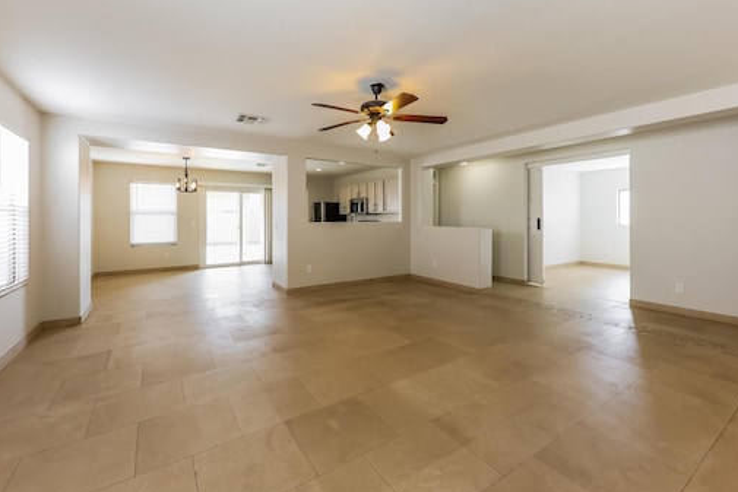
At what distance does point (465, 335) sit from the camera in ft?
12.6

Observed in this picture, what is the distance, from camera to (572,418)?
7.43 feet

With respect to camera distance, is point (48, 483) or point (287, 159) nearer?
point (48, 483)

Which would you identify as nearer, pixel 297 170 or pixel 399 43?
pixel 399 43

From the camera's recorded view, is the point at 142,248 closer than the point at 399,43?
No

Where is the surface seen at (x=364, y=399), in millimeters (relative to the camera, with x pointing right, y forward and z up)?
(-32, 2512, -1109)

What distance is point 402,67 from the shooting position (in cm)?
273

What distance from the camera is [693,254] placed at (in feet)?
14.3

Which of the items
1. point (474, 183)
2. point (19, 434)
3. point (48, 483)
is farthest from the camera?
point (474, 183)

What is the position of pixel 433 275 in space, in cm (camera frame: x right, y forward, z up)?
(133, 692, -57)

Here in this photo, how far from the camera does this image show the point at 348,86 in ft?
10.3

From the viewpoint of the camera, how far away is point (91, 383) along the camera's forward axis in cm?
276

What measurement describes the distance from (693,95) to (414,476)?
4.44 m

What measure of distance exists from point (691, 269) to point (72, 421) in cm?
662

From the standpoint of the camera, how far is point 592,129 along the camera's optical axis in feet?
13.4

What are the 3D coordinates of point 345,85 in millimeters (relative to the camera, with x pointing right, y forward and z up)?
(-226, 3100, 1565)

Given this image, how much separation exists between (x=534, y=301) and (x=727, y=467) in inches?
139

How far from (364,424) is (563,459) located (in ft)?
3.75

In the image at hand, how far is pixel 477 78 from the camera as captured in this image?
2950mm

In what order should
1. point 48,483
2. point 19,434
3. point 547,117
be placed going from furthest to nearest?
point 547,117, point 19,434, point 48,483

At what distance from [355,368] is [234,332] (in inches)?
67.7

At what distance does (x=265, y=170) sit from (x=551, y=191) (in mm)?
7545

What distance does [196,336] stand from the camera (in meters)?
3.80
